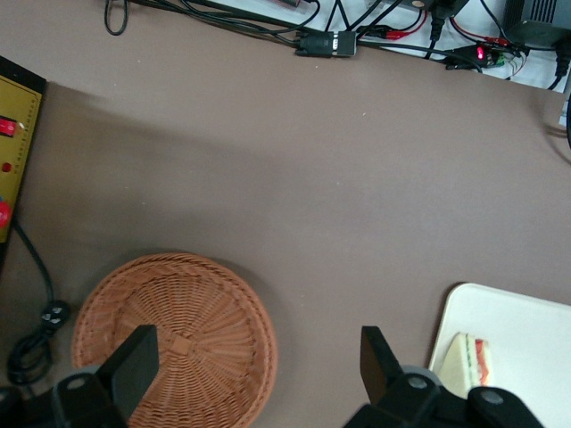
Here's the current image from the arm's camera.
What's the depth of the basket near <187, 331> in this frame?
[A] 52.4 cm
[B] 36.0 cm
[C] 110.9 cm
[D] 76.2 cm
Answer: [A] 52.4 cm
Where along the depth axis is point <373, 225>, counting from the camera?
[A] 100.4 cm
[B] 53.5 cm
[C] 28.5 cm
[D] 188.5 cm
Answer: [B] 53.5 cm
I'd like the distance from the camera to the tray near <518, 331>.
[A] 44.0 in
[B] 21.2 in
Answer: [B] 21.2 in
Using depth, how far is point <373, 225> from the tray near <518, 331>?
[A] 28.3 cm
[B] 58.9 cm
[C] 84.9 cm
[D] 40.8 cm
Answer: [A] 28.3 cm
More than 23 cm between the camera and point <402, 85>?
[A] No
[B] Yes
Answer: [B] Yes
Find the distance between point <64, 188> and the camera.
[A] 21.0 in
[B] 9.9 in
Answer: [A] 21.0 in
